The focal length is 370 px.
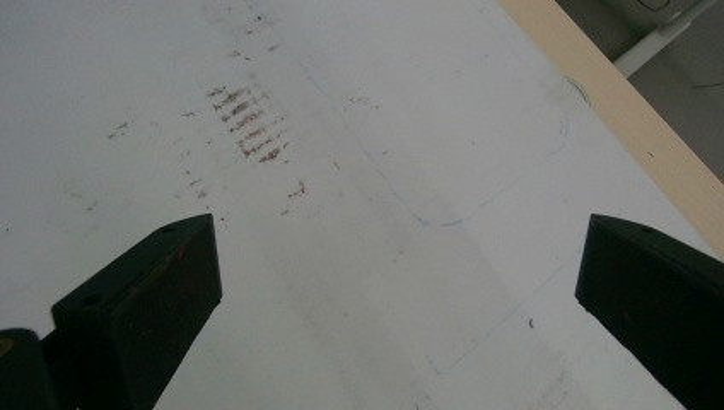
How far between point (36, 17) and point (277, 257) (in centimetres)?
25.4

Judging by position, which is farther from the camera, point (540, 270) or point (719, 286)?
point (540, 270)

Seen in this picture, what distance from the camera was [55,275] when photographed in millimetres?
224

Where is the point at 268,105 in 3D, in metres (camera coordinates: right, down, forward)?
(-0.070, -0.075, 0.282)

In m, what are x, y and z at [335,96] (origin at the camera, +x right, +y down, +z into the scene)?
(-0.020, -0.085, 0.293)

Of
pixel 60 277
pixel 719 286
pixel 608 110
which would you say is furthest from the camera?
pixel 608 110

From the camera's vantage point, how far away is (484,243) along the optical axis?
10.85 inches

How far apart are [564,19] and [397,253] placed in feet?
1.00

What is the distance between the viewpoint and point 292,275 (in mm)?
246

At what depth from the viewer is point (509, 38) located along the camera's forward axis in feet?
1.12

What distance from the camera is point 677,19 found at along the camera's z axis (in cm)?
128.3

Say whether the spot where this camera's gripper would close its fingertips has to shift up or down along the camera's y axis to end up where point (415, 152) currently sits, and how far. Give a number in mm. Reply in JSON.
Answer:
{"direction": "up", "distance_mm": 47}

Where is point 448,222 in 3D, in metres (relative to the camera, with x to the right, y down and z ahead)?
(0.064, 0.014, 0.276)

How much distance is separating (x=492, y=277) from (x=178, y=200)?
0.23m

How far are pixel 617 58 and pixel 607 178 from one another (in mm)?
1279

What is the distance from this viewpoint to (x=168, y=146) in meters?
0.26

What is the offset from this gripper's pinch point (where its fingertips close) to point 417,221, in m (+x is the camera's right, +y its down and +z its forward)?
(0.032, 0.006, 0.160)

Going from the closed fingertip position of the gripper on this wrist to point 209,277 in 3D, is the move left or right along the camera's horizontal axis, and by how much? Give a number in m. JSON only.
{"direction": "left", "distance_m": 0.045}

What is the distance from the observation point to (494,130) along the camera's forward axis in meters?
0.31

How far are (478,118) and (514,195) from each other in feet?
0.23

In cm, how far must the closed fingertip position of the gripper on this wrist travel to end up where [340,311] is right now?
14.8

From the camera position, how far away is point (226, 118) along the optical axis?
10.74 inches

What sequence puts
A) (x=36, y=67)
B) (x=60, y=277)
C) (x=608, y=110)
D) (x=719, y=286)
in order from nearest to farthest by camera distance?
(x=719, y=286) < (x=60, y=277) < (x=36, y=67) < (x=608, y=110)

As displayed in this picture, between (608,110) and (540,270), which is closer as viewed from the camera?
(540,270)

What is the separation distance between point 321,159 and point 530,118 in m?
0.18

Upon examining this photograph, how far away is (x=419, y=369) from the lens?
24.1cm

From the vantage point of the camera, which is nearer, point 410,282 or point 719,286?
point 719,286
